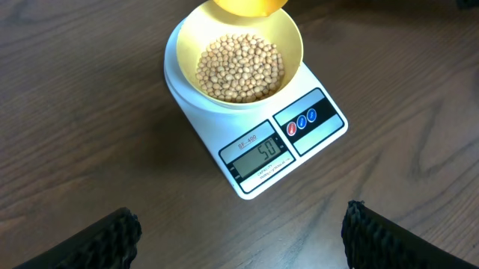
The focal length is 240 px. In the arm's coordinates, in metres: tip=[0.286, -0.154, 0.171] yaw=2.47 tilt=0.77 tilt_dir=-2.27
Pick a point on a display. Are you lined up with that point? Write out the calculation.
Display: at (260, 155)
Going straight down, the gripper lands at: (235, 216)
Offset right in the image: about 0.025 m
Offset up in the image: about 0.063 m
Image right, in the arm's axes = (cos(yaw), sin(yaw)) = (cos(2.47), sin(2.47)) = (-0.783, 0.622)
Image up, in the arm's axes = (-sin(yaw), cos(yaw)) = (-0.622, -0.783)
Move = offset right * image right + offset up * image up = 0.025 * (-0.783, 0.622) + 0.063 * (-0.622, -0.783) = (-0.059, -0.034) m
Target = tip + move = (0.286, -0.154) + (-0.059, -0.034) = (0.227, -0.188) m
Length of the move = sqrt((-0.059)^2 + (-0.034)^2) = 0.068 m
Lined up (within 0.02 m)? 0.068 >= 0.02, so no
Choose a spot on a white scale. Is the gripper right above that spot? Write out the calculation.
White scale: at (263, 139)
Going straight down, the gripper lands at: (235, 216)
Offset right in the image: about 0.029 m
Offset up in the image: about 0.081 m
Image right, in the arm's axes = (cos(yaw), sin(yaw)) = (cos(2.47), sin(2.47)) = (-0.783, 0.622)
Image up, in the arm's axes = (-sin(yaw), cos(yaw)) = (-0.622, -0.783)
Move = offset right * image right + offset up * image up = 0.029 * (-0.783, 0.622) + 0.081 * (-0.622, -0.783) = (-0.073, -0.045) m
Target = tip + move = (0.286, -0.154) + (-0.073, -0.045) = (0.213, -0.199) m
Length of the move = sqrt((-0.073)^2 + (-0.045)^2) = 0.086 m
Lined up (within 0.02 m)? 0.086 >= 0.02, so no
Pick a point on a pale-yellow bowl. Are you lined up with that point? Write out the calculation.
Pale-yellow bowl: at (210, 22)
Going straight down, the gripper lands at: (235, 216)
Offset right in the image: about -0.031 m
Offset up in the image: about 0.195 m
Image right, in the arm's axes = (cos(yaw), sin(yaw)) = (cos(2.47), sin(2.47)) = (-0.783, 0.622)
Image up, in the arm's axes = (-sin(yaw), cos(yaw)) = (-0.622, -0.783)
Move = offset right * image right + offset up * image up = -0.031 * (-0.783, 0.622) + 0.195 * (-0.622, -0.783) = (-0.097, -0.172) m
Target = tip + move = (0.286, -0.154) + (-0.097, -0.172) = (0.189, -0.326) m
Length of the move = sqrt((-0.097)^2 + (-0.172)^2) = 0.197 m
Lined up (within 0.02 m)? 0.197 >= 0.02, so no
